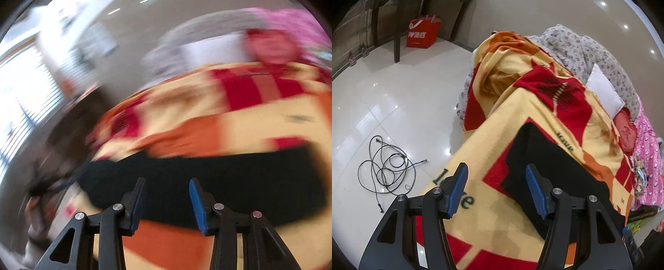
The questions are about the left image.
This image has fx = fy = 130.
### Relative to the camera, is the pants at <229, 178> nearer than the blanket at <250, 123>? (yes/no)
Yes

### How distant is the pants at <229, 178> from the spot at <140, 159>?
Around 0.183 meters

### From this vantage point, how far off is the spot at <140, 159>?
Around 0.275 meters

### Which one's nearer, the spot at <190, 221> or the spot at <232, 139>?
The spot at <190, 221>

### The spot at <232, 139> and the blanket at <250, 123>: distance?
Around 0.058 meters

